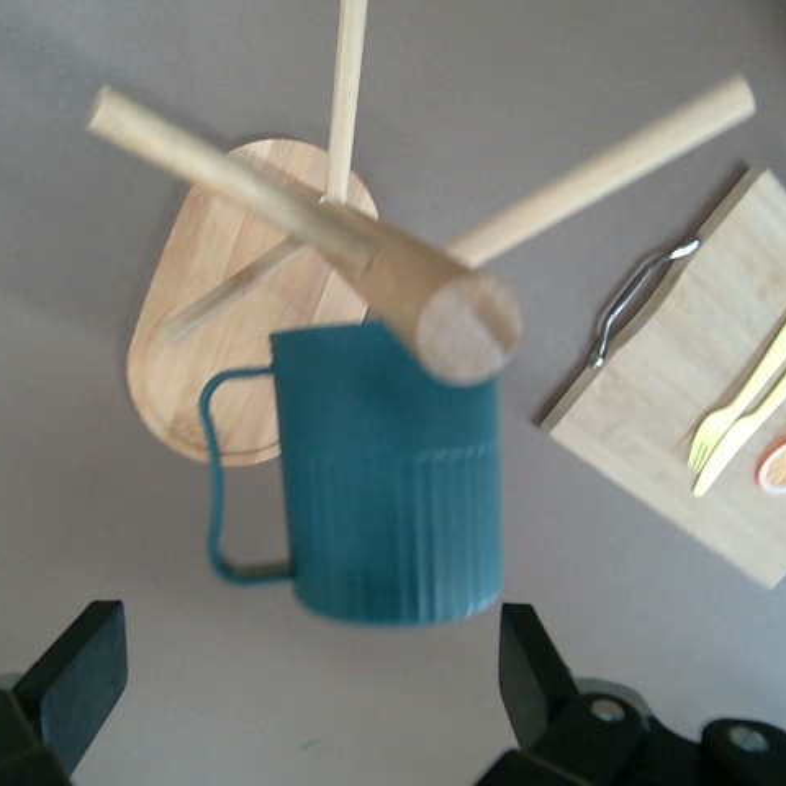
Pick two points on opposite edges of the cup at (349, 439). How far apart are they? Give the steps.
Physical size ≈ 8.9 cm
Edge pixels: (347, 327), (354, 621)
Apparent size = sqrt((354 - 347)^2 + (621 - 327)^2) = 294 px
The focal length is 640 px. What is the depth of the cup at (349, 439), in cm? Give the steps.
Depth = focal length * physical size / apparent size = 640 * 8.9 / 294 = 19.4 cm
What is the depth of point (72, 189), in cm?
36.9
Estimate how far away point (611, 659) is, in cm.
62.5
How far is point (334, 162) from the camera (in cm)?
26.6
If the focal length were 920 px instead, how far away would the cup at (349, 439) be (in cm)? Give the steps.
Depth = focal length * physical size / apparent size = 920 * 8.9 / 294 = 27.9 cm
